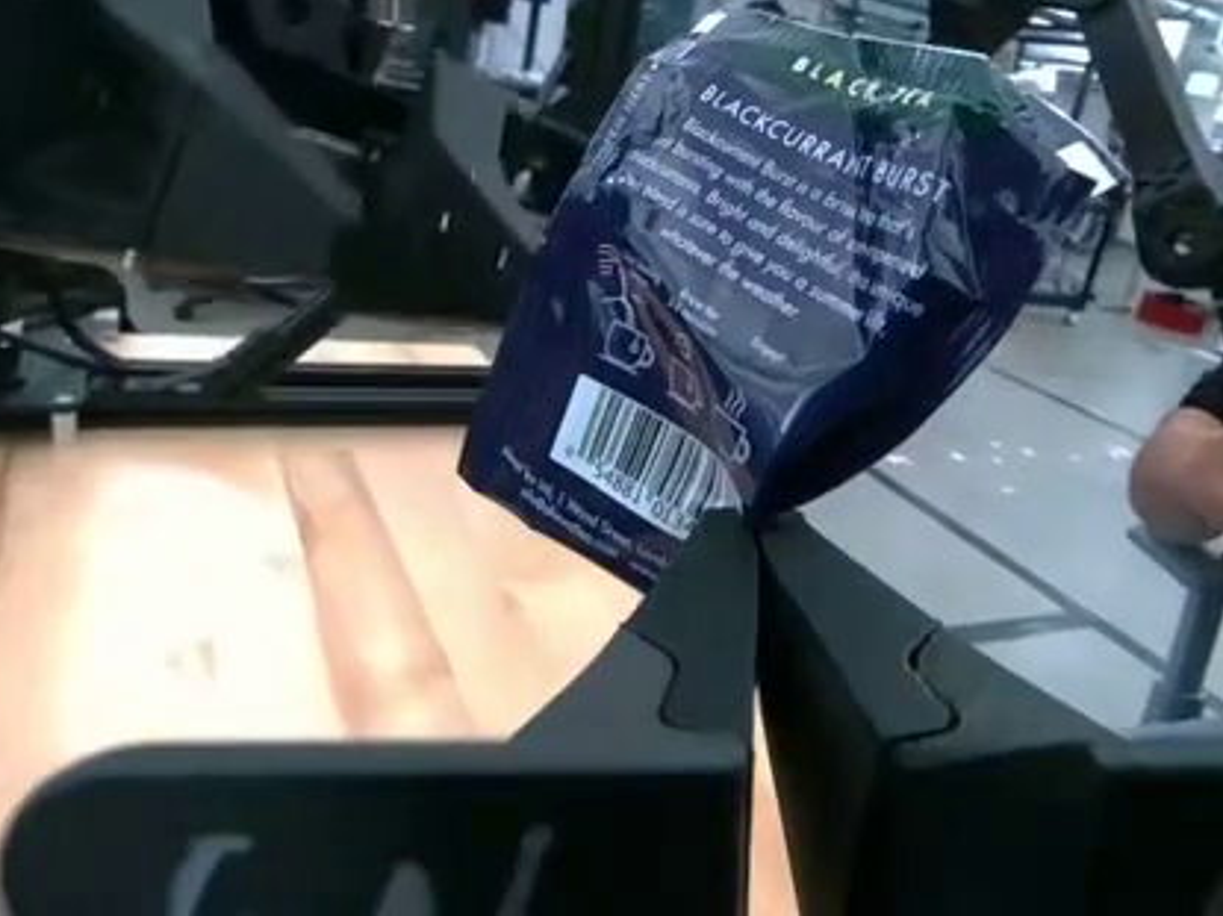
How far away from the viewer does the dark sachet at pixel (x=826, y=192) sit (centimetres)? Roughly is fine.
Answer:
10
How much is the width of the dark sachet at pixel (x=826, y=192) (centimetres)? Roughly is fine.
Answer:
5
